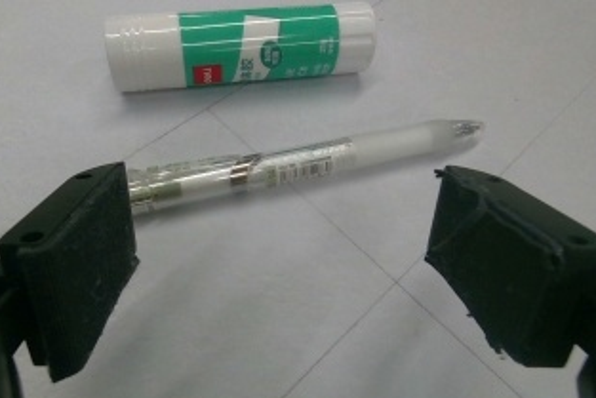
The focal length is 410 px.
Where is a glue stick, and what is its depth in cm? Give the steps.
Pixel: (172, 50)
Endpoints: (108, 54), (374, 38)
Apparent size = √((374 - 108)² + (54 - 38)²) = 266 px
Physical size ≈ 9.5 cm
Depth = focal length × physical size / apparent size = 410 × 9.5 / 266 = 14.6 cm
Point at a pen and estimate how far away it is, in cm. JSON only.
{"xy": [170, 185], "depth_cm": 13.0}
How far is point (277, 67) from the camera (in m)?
0.15
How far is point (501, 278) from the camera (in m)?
0.08
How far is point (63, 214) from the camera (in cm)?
7.8
